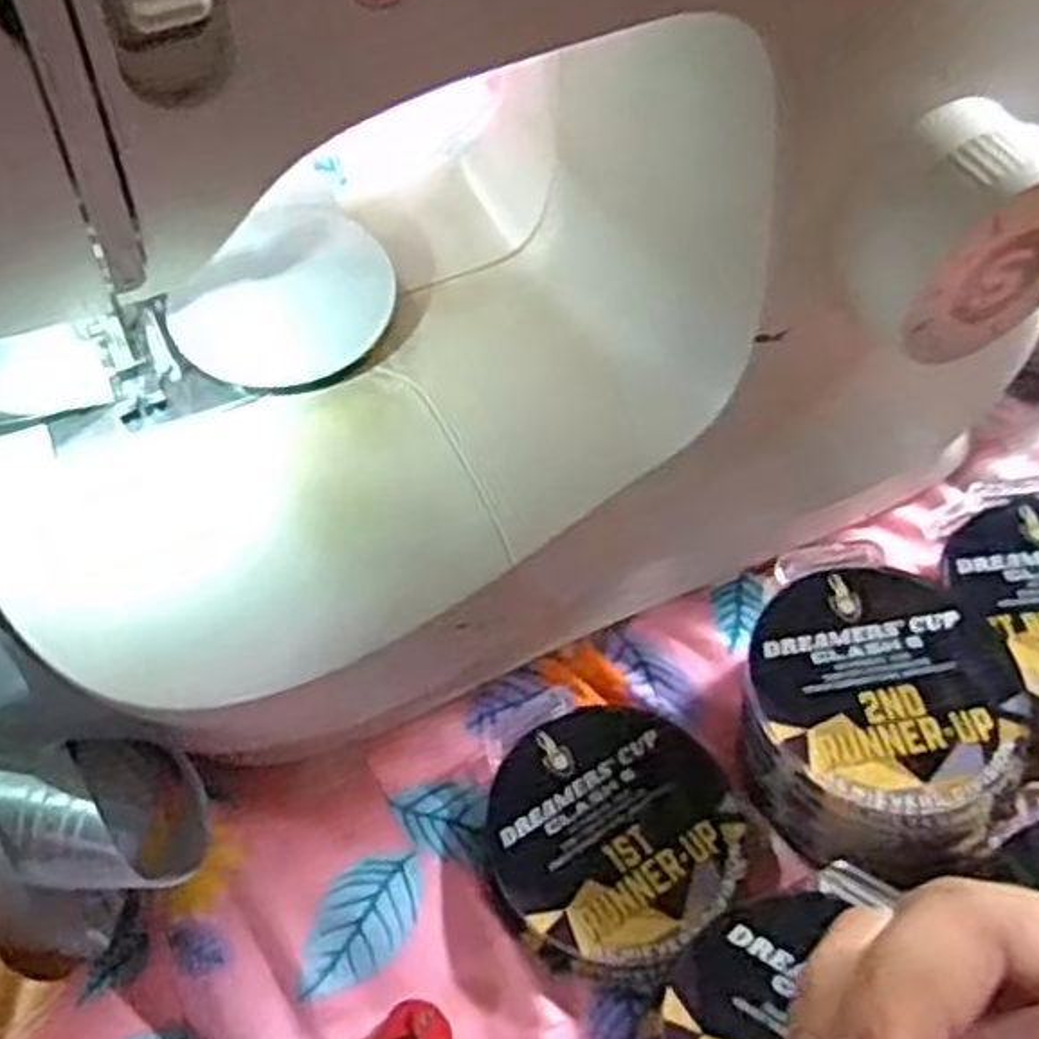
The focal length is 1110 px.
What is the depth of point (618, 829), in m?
0.33
